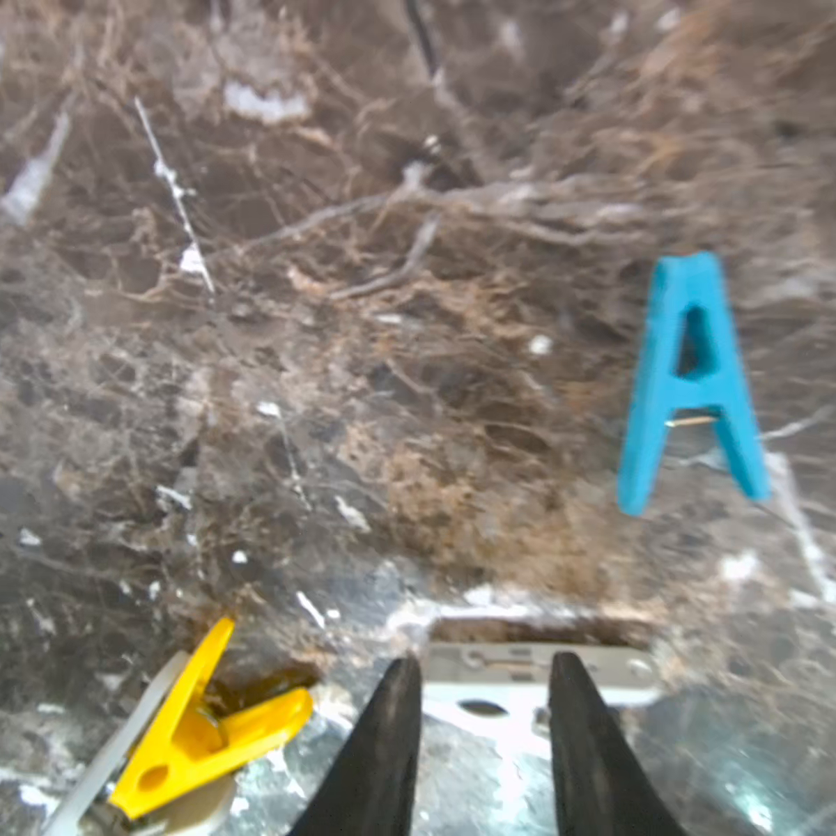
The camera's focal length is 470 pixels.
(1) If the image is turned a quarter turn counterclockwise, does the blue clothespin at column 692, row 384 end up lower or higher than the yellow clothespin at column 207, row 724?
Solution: Higher
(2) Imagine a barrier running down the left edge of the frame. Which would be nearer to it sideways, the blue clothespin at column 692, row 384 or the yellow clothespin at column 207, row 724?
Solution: The yellow clothespin
